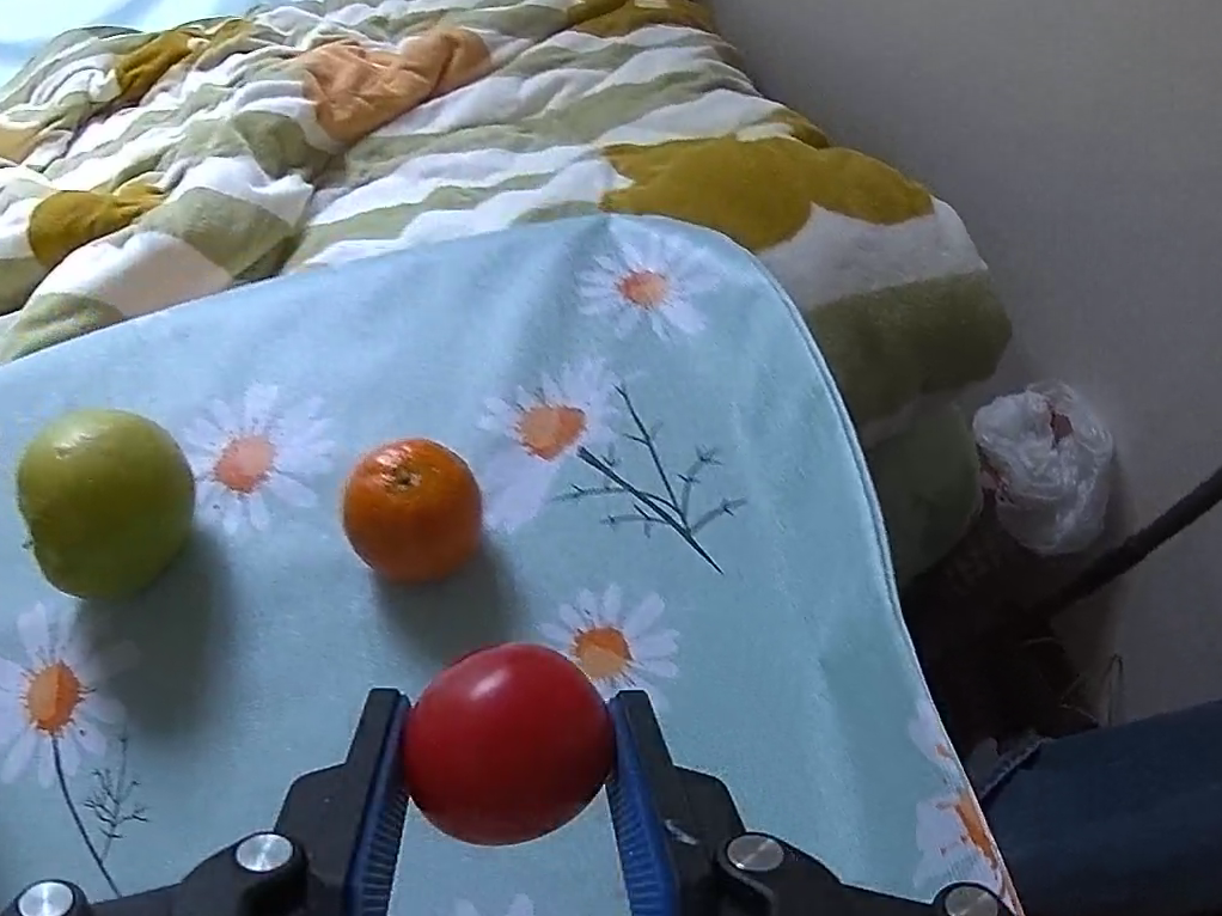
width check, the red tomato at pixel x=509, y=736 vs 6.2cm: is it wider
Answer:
No
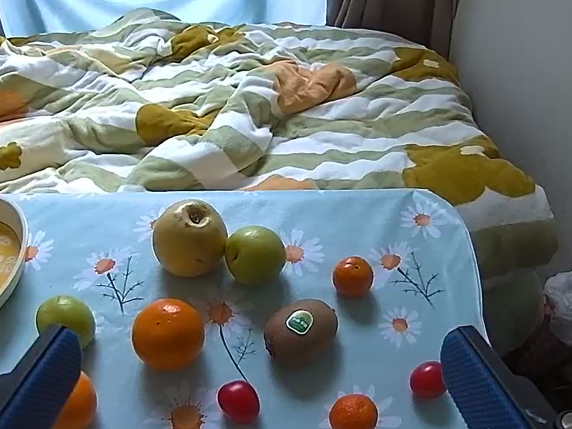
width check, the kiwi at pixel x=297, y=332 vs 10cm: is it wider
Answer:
No
